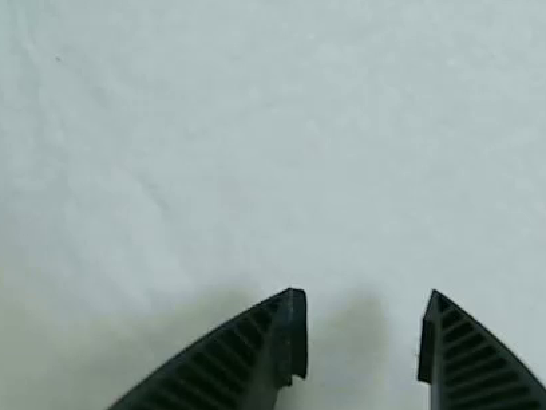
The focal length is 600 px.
For this image, determine the depth of the surface at 229,351. [mm] That's 110mm.
Give the depth of the surface at 531,280 relative to the camera. [mm] Approximately 136mm.
Quick one: the surface at 521,377 or the surface at 418,24, which is farther out from the camera? The surface at 418,24 is deeper.
